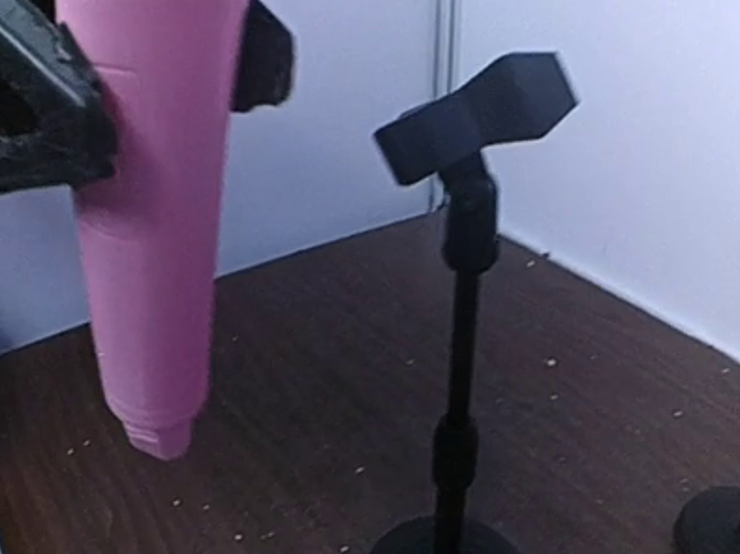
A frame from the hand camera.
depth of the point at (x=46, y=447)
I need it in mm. About 510 millimetres.
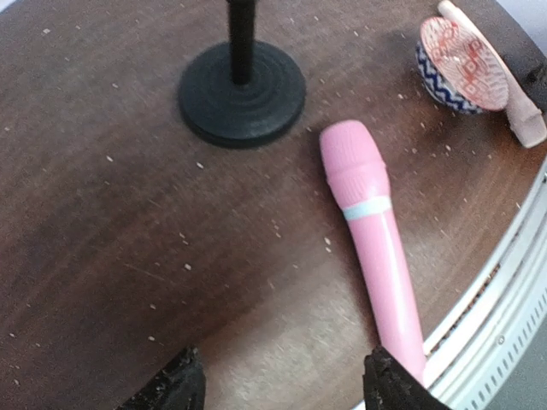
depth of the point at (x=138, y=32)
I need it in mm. About 239 millimetres.
